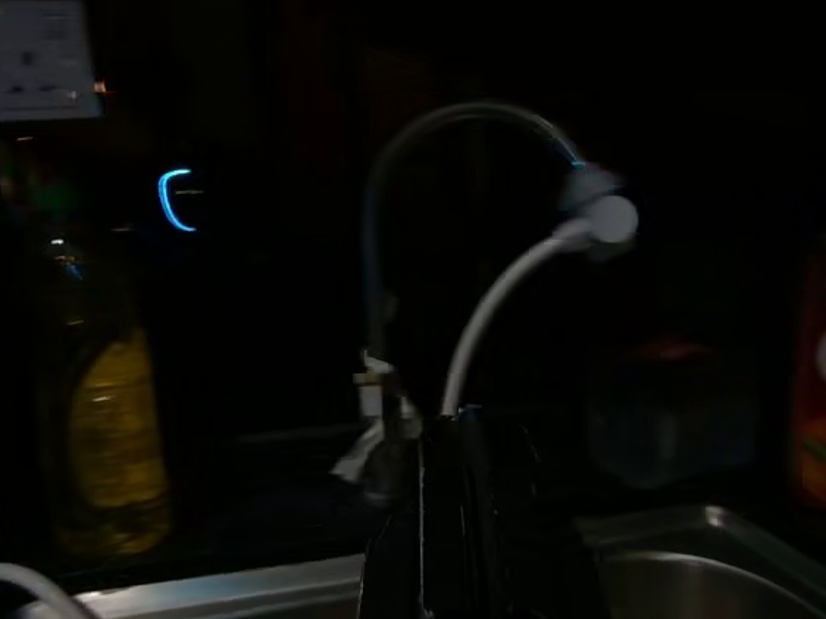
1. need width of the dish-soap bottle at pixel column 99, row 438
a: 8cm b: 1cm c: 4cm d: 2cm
a
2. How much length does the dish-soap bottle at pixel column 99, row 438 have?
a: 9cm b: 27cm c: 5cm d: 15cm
b
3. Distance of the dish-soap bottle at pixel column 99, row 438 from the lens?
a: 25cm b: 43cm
b
